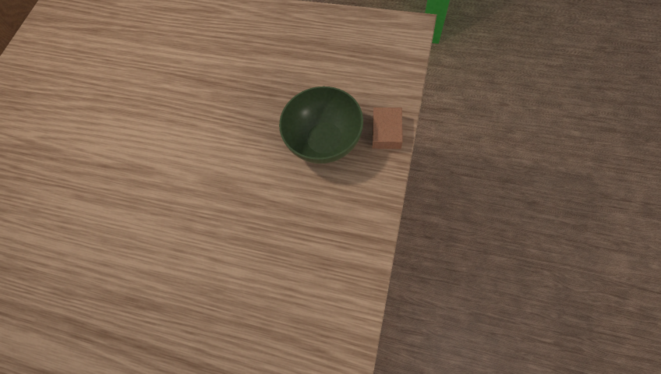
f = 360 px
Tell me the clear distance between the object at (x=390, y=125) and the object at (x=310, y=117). 2.2cm
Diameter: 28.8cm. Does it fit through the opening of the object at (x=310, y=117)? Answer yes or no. no
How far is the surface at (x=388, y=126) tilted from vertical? 90 deg
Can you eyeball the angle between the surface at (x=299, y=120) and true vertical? 45 deg
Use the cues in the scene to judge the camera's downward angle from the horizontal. 68 deg
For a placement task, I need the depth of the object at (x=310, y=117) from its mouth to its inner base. 5.6cm
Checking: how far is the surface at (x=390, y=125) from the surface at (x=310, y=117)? 14.7cm
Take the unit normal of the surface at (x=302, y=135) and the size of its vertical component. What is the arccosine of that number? 34 deg
